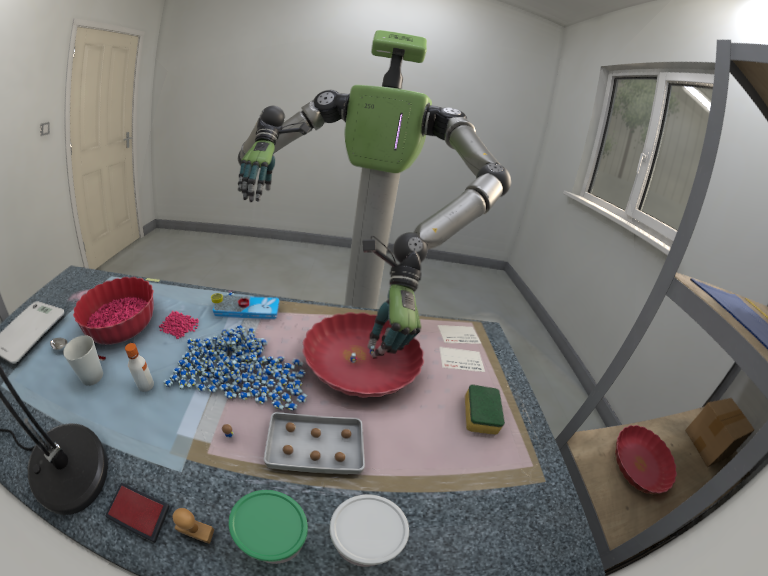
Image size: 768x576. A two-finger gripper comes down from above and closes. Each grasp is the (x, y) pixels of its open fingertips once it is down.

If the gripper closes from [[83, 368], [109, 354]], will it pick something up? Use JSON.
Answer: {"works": false, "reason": "finger_hits_object"}

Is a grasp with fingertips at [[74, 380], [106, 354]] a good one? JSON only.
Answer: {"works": true}

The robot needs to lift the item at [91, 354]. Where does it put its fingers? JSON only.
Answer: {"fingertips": [[70, 377], [104, 356]]}

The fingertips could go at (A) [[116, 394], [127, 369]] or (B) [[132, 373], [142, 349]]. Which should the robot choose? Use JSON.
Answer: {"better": "B", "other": "misses"}

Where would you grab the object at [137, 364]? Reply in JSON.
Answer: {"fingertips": [[124, 366], [147, 356]]}

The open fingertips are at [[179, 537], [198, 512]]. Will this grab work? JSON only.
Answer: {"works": true}

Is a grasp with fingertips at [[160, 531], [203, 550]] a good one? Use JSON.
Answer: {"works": false, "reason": "slips"}

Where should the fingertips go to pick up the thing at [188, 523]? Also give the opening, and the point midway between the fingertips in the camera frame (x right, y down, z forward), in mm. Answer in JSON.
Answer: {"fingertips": [[177, 536], [201, 512]], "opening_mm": 48, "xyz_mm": [-240, 291, 266]}

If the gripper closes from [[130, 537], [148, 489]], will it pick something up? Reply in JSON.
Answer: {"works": true}

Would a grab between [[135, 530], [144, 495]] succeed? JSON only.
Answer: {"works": false, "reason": "too_narrow"}

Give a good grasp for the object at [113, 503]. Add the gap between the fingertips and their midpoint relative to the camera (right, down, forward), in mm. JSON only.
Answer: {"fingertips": [[126, 536], [148, 487]], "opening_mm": 89, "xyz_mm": [-341, 309, 270]}

